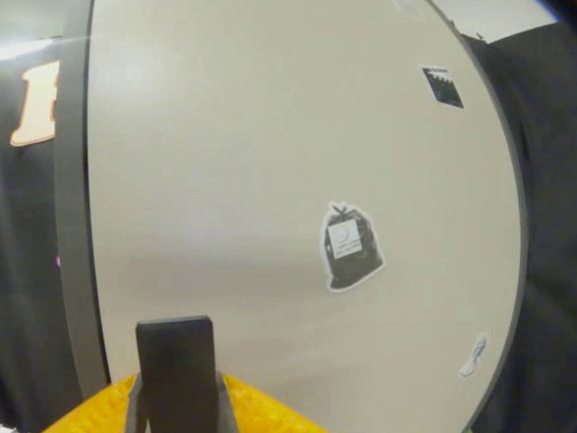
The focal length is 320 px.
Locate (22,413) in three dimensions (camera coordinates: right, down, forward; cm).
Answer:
(-66.6, 62.1, 48.0)

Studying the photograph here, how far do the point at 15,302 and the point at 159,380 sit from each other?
30.58 inches

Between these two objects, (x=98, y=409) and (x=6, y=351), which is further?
(x=6, y=351)

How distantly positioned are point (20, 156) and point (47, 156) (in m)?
0.091

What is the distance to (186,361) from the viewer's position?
118 mm

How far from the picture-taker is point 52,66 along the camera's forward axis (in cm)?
67.8

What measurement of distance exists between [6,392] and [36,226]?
564 millimetres

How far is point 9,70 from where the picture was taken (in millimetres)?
646

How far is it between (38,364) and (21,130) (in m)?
0.761

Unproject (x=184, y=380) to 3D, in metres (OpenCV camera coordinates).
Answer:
(-0.040, 0.080, 0.116)

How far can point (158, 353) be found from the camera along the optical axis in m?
0.114

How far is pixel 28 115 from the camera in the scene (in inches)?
25.61

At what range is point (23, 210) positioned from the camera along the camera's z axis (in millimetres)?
608

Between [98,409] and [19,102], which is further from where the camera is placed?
[19,102]

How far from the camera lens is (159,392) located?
0.110 meters

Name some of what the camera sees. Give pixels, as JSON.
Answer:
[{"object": "small black square marker", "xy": [441, 87]}, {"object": "small pale sticker", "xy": [475, 356]}, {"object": "black rubbish bag", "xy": [351, 245]}]

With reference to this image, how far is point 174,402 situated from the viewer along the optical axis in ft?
0.367

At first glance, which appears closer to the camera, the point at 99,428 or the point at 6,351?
the point at 99,428
